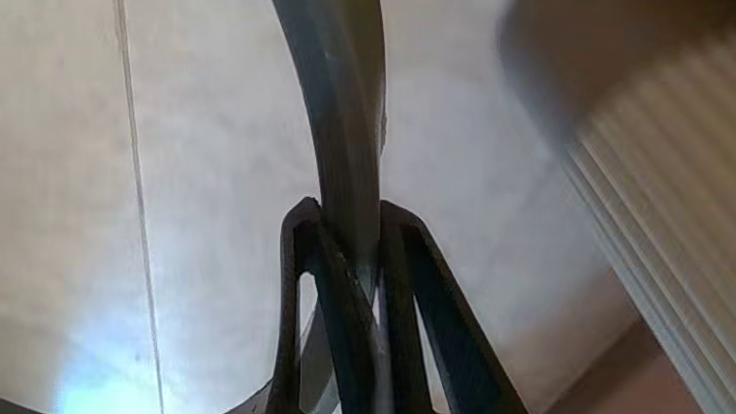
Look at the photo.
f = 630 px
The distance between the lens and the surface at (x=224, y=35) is 0.321 m.
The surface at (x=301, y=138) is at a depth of 0.400 m.
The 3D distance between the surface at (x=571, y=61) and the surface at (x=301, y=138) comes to 0.171 m.
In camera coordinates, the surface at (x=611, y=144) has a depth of 0.281 m.
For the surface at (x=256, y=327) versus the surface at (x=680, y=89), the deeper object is the surface at (x=256, y=327).
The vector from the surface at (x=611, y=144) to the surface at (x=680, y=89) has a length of 0.036 m.
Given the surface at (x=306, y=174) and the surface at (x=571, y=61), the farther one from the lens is the surface at (x=306, y=174).
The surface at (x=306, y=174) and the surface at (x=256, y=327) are 0.194 m apart.
